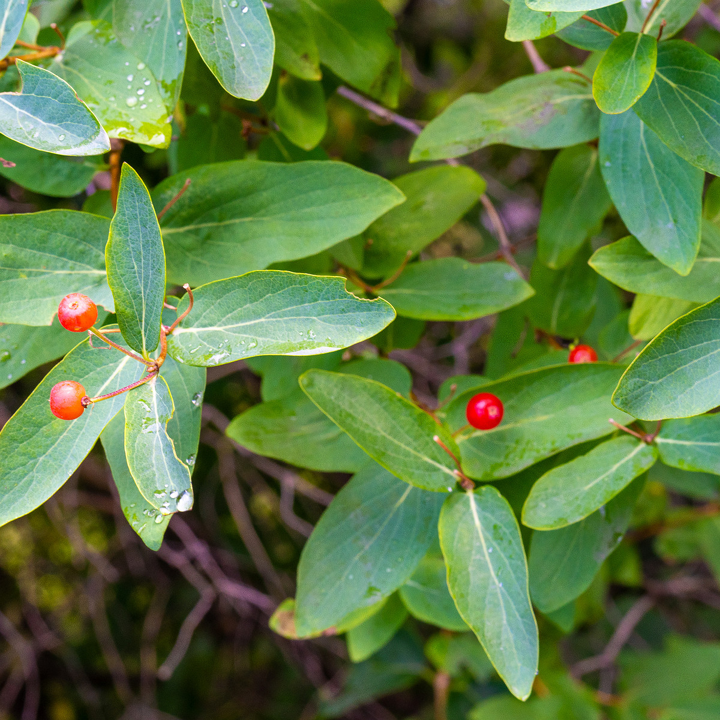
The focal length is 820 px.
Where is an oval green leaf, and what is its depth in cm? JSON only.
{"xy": [492, 582], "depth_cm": 15.3}
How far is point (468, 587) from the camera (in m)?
0.153
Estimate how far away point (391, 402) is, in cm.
16.4
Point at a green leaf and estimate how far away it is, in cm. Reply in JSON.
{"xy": [263, 215], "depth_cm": 17.0}
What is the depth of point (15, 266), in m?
0.154
